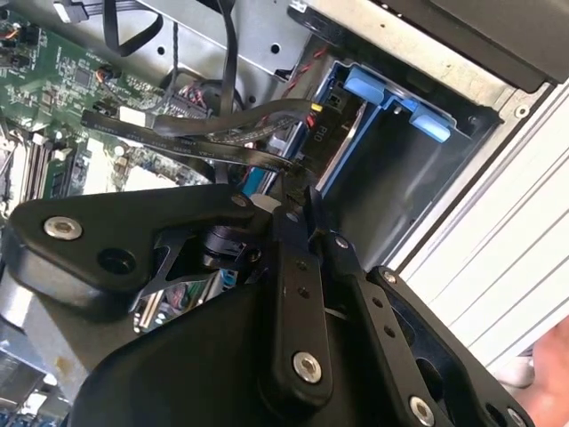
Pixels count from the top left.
Of point 247,86 and point 130,42, which one is farther from the camera?
Answer:
point 247,86
depth of point 315,359
I need it in inches. Number only.
Answer:
2.6
I'm trying to figure out if point 486,166 or point 383,316 is closer to the camera. Which?
Answer:
point 383,316
